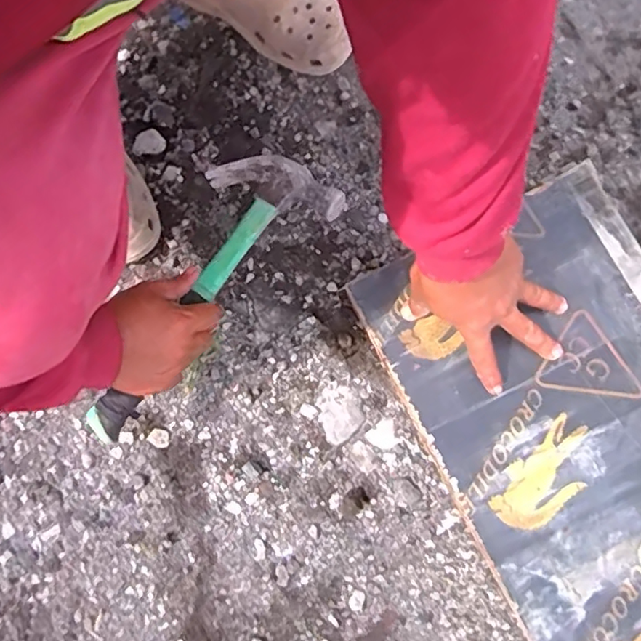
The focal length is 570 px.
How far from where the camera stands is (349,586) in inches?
21.76

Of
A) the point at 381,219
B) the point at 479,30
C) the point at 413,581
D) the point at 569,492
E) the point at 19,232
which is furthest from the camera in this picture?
the point at 381,219

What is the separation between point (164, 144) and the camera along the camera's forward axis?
65.4 centimetres

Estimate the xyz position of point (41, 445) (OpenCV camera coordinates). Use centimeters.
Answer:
(-30.1, 13.5, 61.4)

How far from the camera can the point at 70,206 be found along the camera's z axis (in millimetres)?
301

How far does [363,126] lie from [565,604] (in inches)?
19.65

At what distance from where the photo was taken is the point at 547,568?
476 millimetres

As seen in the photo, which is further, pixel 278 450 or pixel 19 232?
pixel 278 450

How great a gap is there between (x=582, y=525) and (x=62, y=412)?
524 millimetres

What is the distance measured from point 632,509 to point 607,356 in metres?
0.128

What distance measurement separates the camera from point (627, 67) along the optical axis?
59.1cm

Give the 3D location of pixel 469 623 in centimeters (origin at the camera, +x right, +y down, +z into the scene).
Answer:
(14.1, 28.5, 53.5)

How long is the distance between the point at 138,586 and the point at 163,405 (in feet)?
0.599

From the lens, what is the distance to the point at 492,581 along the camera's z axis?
533mm

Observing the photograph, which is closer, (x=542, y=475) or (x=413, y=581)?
(x=542, y=475)

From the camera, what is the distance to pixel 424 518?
1.823 ft

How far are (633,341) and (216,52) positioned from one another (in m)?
0.545

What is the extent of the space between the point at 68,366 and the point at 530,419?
1.263ft

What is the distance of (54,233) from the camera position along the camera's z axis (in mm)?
289

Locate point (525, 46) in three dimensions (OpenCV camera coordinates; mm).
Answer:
(93, -124, 258)

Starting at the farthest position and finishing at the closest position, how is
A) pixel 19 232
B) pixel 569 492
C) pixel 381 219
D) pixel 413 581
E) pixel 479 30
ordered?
pixel 381 219, pixel 413 581, pixel 569 492, pixel 19 232, pixel 479 30

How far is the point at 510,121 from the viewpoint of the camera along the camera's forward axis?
296 millimetres

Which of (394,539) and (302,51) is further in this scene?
(302,51)
